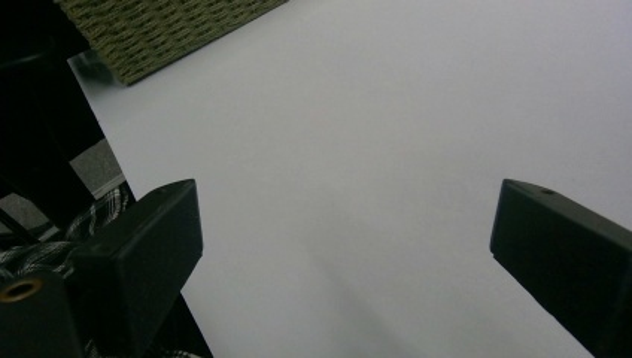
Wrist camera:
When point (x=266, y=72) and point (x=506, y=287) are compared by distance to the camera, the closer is point (x=506, y=287).
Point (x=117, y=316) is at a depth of 6.0 cm.
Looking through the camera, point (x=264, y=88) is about 33.2 cm away.
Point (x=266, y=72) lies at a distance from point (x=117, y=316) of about 32.1 cm.
